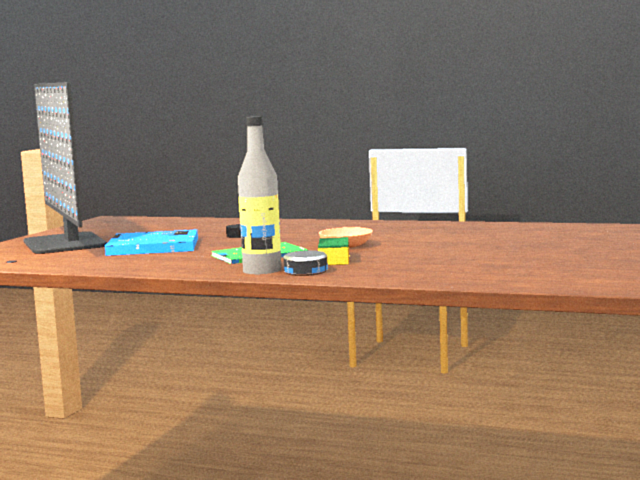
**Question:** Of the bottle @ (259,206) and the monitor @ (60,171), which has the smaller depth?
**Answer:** The bottle is closer to the camera.

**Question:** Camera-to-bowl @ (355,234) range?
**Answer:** Close to 2.21 m.

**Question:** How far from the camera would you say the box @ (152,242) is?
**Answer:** Its depth is about 2.19 m.

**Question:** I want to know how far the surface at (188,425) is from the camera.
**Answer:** Somewhere near 3.41 m.

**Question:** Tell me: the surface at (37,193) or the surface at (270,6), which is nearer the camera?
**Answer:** The surface at (37,193) is closer.

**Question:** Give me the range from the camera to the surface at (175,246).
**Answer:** Roughly 2.18 m.

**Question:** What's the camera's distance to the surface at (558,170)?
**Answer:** Roughly 4.64 m.

